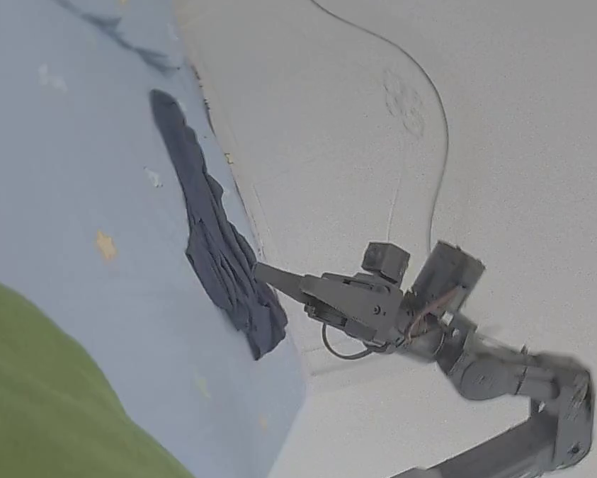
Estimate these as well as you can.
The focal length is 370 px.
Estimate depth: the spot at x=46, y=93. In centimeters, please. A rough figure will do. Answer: About 39 cm.
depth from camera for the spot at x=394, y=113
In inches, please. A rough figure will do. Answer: About 44 in.
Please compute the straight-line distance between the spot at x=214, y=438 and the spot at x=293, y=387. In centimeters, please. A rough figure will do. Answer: About 50 cm.
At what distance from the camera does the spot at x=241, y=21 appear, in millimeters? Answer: About 1226 mm.
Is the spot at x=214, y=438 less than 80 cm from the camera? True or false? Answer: True.
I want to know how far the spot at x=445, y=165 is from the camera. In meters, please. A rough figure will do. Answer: About 1.08 m.
